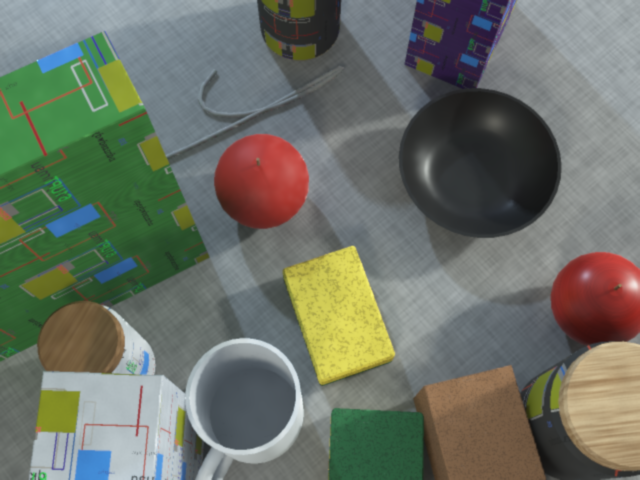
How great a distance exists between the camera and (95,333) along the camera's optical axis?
1.848 ft

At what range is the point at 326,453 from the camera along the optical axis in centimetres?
65.3

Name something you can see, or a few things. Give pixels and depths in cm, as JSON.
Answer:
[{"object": "sponge", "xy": [338, 315], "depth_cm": 66.0}, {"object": "bowl", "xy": [480, 163], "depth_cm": 72.5}]

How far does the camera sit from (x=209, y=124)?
2.429ft

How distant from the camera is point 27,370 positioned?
2.206ft

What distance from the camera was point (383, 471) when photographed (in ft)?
2.005

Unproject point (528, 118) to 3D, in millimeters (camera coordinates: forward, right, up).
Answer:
(712, 179, 105)

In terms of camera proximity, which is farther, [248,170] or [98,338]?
[248,170]

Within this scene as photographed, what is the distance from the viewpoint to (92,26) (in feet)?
2.531

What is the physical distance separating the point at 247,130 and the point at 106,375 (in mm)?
320

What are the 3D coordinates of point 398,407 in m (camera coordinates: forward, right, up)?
(0.664, 0.063, -0.134)

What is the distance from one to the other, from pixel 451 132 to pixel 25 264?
0.380 m

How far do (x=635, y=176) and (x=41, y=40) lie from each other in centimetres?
55.2

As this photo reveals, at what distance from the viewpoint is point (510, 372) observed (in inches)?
23.59

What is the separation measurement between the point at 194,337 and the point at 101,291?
0.282 feet

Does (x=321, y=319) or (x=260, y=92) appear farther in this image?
(x=260, y=92)

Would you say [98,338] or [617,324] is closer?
[98,338]

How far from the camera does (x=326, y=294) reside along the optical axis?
2.184ft
